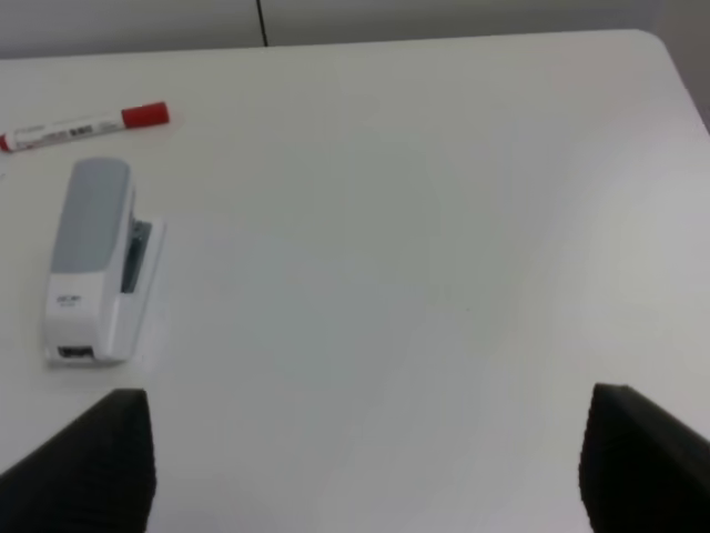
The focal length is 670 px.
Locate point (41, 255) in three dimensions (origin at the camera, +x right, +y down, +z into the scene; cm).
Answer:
(-23.6, -1.1, 51.3)

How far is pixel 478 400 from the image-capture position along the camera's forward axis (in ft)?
1.372

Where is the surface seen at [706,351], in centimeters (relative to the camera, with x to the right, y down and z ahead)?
(22.6, 5.1, 43.1)

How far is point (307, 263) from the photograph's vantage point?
496 mm

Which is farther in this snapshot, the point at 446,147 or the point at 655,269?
the point at 446,147

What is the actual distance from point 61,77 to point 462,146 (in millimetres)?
401

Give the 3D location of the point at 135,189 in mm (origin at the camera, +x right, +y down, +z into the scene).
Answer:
(-180, -68, 557)

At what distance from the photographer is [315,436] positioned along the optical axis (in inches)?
16.08

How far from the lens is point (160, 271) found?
49.9 centimetres

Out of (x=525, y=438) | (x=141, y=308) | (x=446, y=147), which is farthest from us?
(x=446, y=147)

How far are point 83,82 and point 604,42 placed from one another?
0.506m

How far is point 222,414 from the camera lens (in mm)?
422

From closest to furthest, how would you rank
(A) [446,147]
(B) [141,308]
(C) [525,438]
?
(C) [525,438] < (B) [141,308] < (A) [446,147]

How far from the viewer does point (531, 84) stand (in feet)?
2.025

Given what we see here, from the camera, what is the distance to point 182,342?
0.458 m

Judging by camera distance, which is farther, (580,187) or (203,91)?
(203,91)

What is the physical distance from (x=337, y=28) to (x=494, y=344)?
411mm

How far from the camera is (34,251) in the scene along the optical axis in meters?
0.517

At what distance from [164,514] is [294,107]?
376 millimetres

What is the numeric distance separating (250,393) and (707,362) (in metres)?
0.290

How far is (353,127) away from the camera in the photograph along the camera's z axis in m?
0.594

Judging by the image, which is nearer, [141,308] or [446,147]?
[141,308]

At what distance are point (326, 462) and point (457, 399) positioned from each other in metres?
0.090
